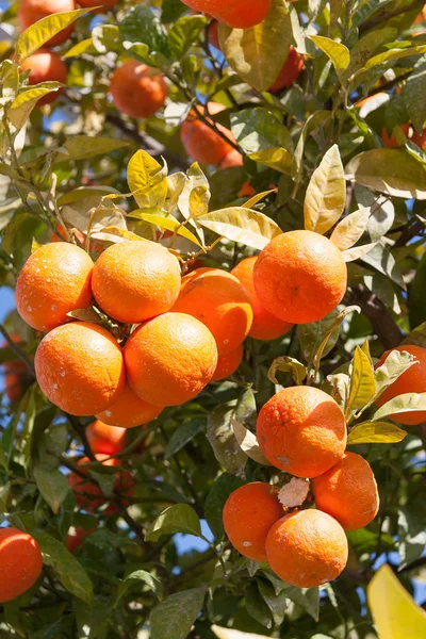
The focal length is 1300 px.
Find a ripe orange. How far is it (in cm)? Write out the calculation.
Location: (80, 367)
Edges: (58, 327), (102, 410)
Span in pixels = √((102 − 58)² + (410 − 327)²) = 94 px
True span ≈ 7.2 cm
Distance from the camera = focal length × true span / span in pixels = 1300 × 7.2 / 94 = 99.6 cm
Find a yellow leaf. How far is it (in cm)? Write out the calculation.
Location: (325, 194)
Edges: (317, 232), (336, 145)
Span in pixels = √((336 − 317)² + (232 − 145)²) = 89 px
True span ≈ 7.6 cm
Distance from the camera = focal length × true span / span in pixels = 1300 × 7.6 / 89 = 111.0 cm
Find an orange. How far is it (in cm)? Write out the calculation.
Location: (301, 431)
Edges: (271, 398), (332, 464)
Span in pixels = √((332 − 271)² + (464 − 398)²) = 90 px
True span ≈ 7.0 cm
Distance from the camera = focal length × true span / span in pixels = 1300 × 7.0 / 90 = 101.1 cm
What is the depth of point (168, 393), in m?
1.002
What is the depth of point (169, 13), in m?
1.446
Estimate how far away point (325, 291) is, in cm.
103.5
